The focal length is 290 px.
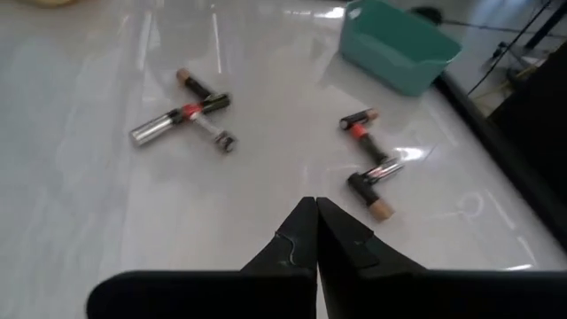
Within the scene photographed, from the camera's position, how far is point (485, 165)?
330 millimetres

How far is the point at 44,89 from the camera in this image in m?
0.27

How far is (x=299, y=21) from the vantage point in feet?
1.50

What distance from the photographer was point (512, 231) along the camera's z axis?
27.5 centimetres

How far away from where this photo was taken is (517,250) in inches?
10.35

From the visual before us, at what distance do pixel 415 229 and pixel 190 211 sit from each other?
192 millimetres

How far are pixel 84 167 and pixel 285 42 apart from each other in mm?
297

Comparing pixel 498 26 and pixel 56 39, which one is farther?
pixel 498 26

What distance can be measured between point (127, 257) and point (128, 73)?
0.20 m

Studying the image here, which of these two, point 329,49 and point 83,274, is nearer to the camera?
point 83,274

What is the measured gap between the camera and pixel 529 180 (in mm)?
307

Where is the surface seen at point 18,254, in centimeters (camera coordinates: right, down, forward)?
(-16.9, 5.9, 17.9)

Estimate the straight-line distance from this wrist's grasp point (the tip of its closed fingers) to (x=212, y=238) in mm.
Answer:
127

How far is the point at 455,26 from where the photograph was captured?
116.03 inches

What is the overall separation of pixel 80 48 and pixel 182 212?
237 millimetres

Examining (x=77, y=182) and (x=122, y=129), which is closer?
(x=77, y=182)

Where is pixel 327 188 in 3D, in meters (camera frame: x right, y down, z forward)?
(0.038, 0.025, 0.262)

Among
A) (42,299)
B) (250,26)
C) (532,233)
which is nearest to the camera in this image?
(42,299)

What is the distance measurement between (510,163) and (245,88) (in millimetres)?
312

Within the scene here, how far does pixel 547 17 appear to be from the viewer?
2945 millimetres

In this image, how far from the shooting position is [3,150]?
0.22 metres

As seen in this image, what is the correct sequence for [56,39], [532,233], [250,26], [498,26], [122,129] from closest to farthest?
[122,129], [532,233], [56,39], [250,26], [498,26]

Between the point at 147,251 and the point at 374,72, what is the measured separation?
342 mm

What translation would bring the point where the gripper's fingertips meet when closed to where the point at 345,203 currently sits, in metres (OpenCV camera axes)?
(0.042, 0.019, 0.146)

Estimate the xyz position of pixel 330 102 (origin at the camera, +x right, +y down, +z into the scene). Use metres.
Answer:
(0.053, -0.070, 0.343)

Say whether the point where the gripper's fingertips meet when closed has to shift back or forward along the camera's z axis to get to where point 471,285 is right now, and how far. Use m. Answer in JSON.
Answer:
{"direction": "back", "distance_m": 0.074}

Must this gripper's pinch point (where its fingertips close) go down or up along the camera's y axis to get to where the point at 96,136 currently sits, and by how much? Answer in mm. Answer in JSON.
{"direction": "up", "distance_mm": 40}
